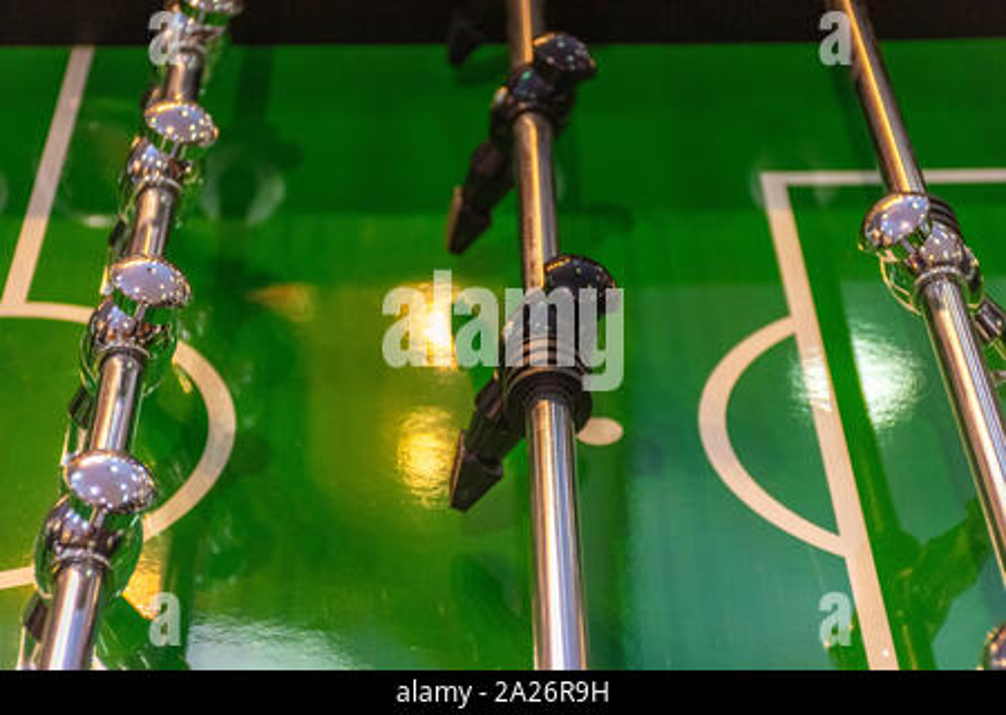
What's the camera's distance to the chrome rod located at (555,539) (m)?
Answer:
0.695 meters or so.
Camera distance of the point at (278,97) (m)?
Answer:
Roughly 1.023 meters from the viewpoint.
Would you say the point at (439,177) or the point at (942,470) is farther from the camera?
Answer:
The point at (439,177) lies farther out.
what is distance of the point at (412,334) to the camera
(Unit: m)
Answer:
It's roughly 0.903 meters from the lens.
